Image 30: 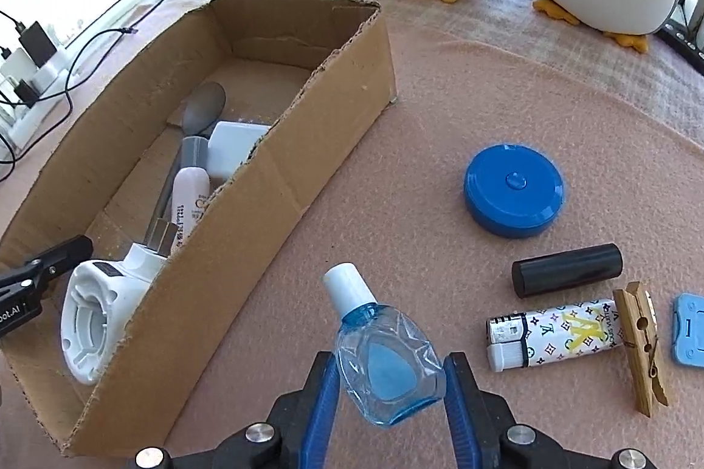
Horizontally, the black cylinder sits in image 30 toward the right.
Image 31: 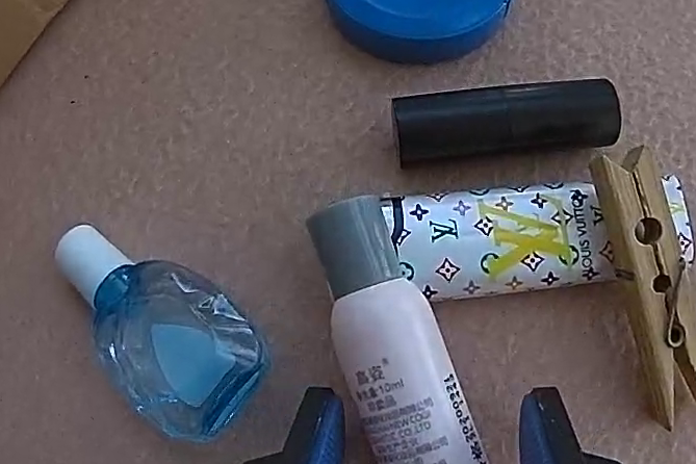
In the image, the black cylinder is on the right.
